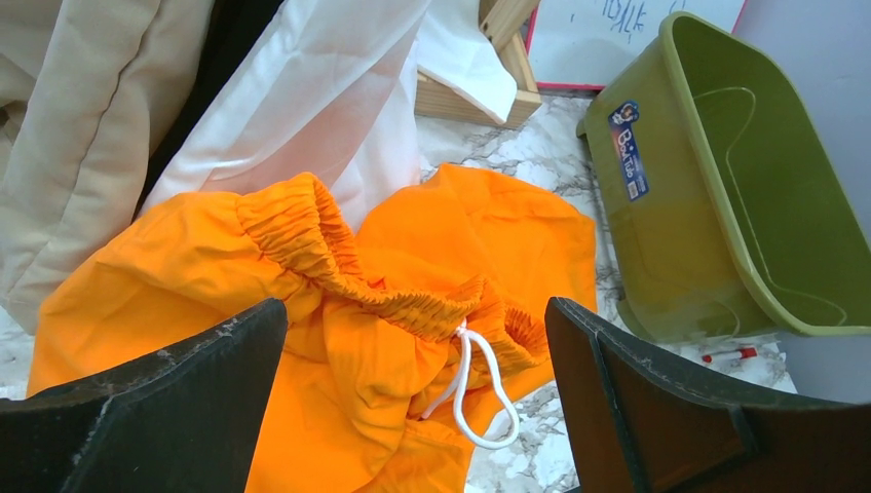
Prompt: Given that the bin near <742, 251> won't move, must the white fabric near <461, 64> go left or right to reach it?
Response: right

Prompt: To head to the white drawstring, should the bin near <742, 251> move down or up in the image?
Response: down

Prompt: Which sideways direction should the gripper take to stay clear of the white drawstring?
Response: left

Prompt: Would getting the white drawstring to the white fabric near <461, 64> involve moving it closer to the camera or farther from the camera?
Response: farther

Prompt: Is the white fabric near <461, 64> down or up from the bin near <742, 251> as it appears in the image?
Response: up

